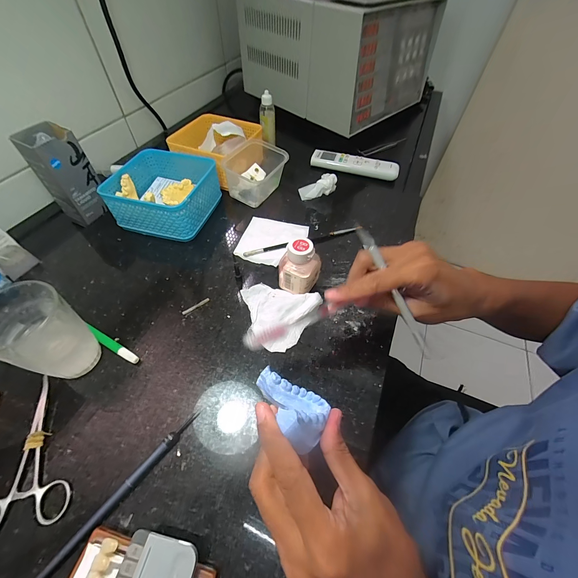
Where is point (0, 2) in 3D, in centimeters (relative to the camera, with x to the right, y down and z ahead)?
(-44.4, -44.0, 41.6)

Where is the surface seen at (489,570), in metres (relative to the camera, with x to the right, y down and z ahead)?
(0.151, 0.211, 0.203)

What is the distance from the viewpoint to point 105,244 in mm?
398

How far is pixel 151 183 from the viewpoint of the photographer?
1.521 ft

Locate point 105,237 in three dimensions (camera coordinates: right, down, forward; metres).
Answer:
(-0.275, -0.078, 0.406)

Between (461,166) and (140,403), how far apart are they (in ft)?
4.683

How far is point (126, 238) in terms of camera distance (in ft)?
1.330

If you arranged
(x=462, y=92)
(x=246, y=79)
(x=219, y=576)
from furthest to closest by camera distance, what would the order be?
(x=462, y=92) → (x=246, y=79) → (x=219, y=576)

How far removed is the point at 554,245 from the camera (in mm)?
1483

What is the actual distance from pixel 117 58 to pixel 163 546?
2.252ft

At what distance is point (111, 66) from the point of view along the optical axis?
48.7 centimetres

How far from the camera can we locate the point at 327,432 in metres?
0.195

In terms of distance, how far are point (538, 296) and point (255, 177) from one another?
44.0cm

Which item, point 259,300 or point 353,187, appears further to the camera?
point 353,187

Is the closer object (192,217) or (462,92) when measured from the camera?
(192,217)

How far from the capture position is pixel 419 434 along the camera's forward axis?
397 mm

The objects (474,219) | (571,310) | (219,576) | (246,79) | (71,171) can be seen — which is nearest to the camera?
(219,576)

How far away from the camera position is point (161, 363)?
0.293m

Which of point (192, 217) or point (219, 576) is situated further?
point (192, 217)

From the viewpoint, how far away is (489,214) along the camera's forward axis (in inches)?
53.55

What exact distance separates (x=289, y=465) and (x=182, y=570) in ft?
0.370

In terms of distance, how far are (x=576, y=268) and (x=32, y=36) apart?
2.376m

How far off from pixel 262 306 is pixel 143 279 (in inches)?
6.52
